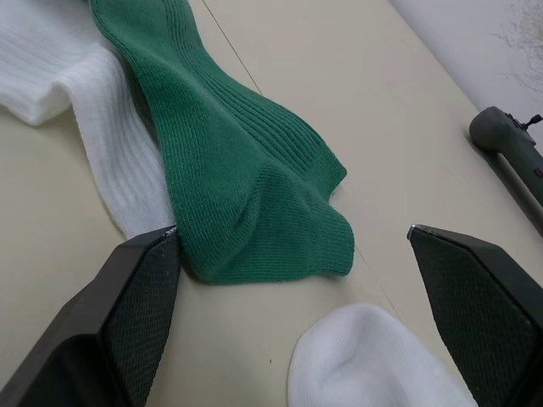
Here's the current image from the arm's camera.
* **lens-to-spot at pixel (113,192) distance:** 0.097 m
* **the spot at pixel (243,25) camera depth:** 0.220 m
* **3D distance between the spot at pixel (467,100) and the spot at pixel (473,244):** 0.474 m
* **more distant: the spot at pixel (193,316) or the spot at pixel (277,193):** The spot at pixel (277,193)
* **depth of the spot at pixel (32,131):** 0.099 m
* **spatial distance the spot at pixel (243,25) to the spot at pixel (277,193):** 0.152 m
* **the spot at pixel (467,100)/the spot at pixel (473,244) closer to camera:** The spot at pixel (473,244)
